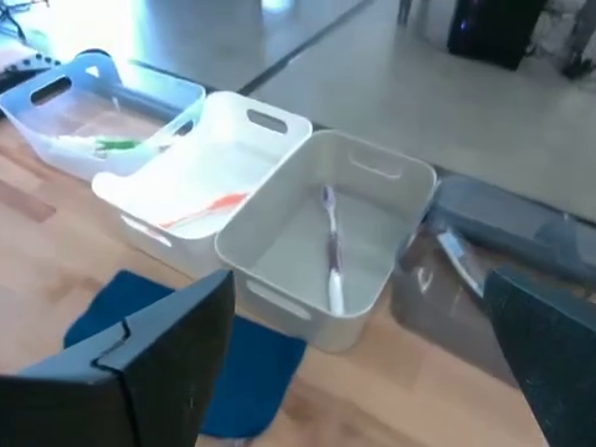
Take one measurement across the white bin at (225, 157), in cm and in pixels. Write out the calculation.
Actual span ≈ 20.7 cm
Edges: (139, 248), (242, 96)
Span in the image = √((242 − 139)² + (248 − 96)²) = 184 px
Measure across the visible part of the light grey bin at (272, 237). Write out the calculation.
Actual span ≈ 20.5 cm
Edges: (268, 323), (364, 142)
Span in the image = √((364 − 268)² + (323 − 142)²) = 205 px
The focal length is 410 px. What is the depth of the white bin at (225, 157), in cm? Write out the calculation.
Distance = focal length × actual span ÷ span in the image = 410 × 20.7 ÷ 184 = 46.1 cm
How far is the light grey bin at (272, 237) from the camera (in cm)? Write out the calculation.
Distance = focal length × actual span ÷ span in the image = 410 × 20.5 ÷ 205 = 41.0 cm
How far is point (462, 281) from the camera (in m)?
0.40
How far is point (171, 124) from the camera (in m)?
0.43
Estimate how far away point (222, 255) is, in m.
0.33
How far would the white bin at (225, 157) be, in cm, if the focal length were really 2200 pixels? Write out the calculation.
Distance = focal length × actual span ÷ span in the image = 2200 × 20.7 ÷ 184 = 247.5 cm
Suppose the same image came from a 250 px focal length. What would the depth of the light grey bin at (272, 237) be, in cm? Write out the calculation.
Distance = focal length × actual span ÷ span in the image = 250 × 20.5 ÷ 205 = 25.0 cm
